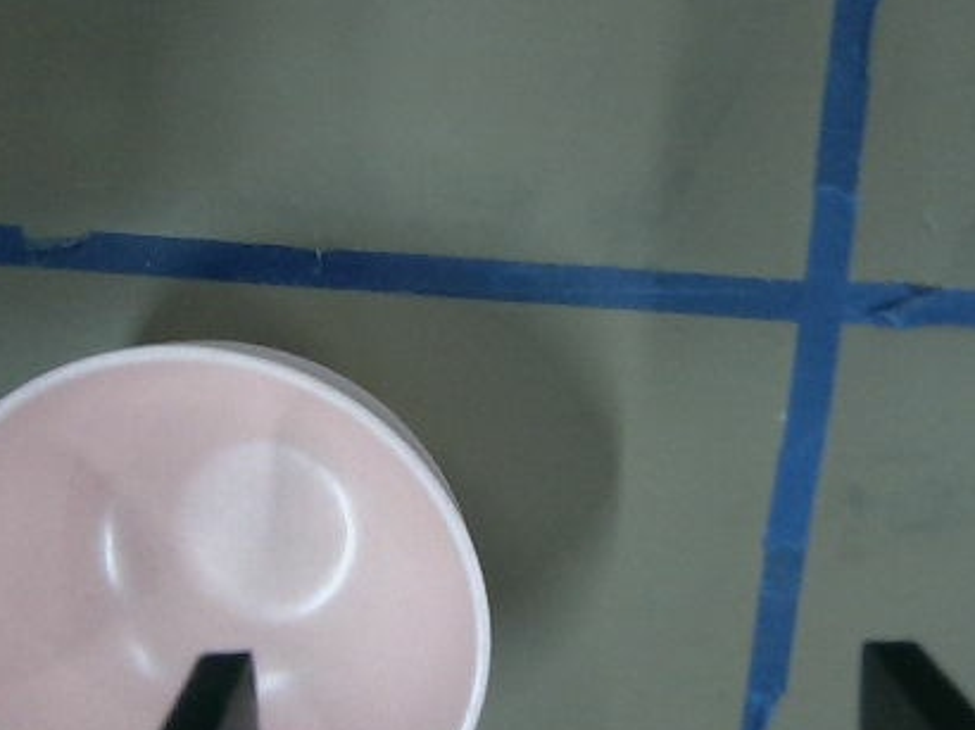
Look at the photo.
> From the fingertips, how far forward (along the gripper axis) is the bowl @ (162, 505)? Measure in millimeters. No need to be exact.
109 mm
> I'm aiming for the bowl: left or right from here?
Left
